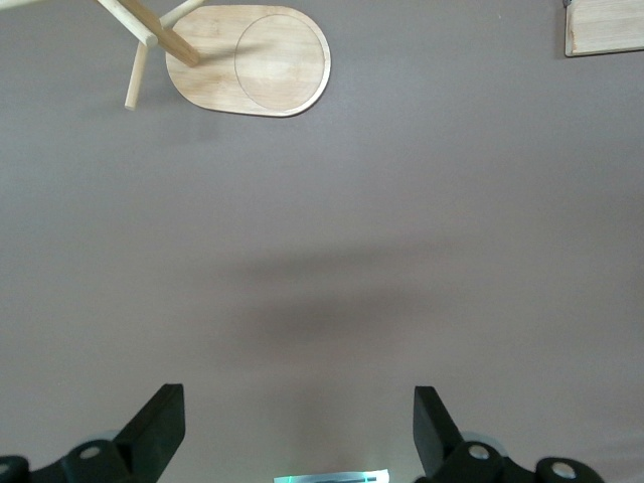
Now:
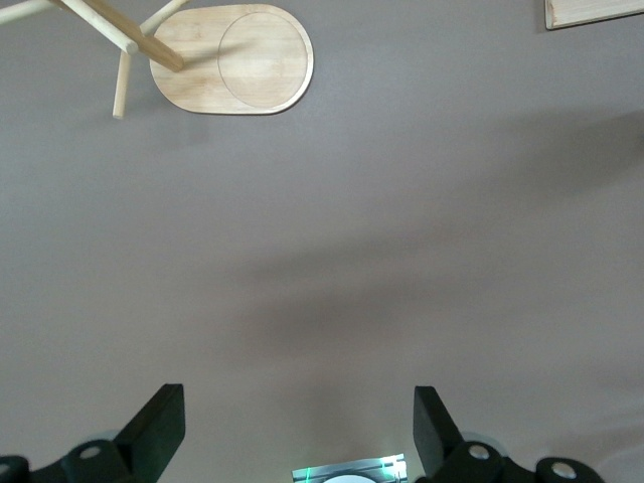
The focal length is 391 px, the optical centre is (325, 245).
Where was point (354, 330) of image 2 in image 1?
[349, 340]
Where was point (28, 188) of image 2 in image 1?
[32, 171]
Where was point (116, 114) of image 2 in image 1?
[128, 104]
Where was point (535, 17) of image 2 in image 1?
[555, 43]
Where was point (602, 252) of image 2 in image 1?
[603, 281]
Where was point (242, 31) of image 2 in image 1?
[261, 32]
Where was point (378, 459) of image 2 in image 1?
[362, 473]
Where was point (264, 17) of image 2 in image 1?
[284, 20]
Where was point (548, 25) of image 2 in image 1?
[568, 52]
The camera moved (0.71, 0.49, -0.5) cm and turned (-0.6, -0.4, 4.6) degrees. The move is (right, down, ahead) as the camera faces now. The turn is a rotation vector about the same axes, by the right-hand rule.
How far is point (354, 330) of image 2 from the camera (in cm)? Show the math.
In image 1: (349, 340)
Lens distortion: small
Corrected for the turn = (349, 340) rotated by (0.6, 0.4, -4.6) degrees = (359, 333)
Disparity in x = 359 - 354 = 5 px, too small to triangulate
Depth ~ 61.1 cm
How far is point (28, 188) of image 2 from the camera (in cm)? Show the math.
In image 1: (32, 171)
Lens distortion: small
Corrected for the turn = (32, 171) rotated by (0.6, 0.4, -4.6) degrees = (31, 191)
Disparity in x = 31 - 28 = 3 px, too small to triangulate
Depth ~ 56.2 cm
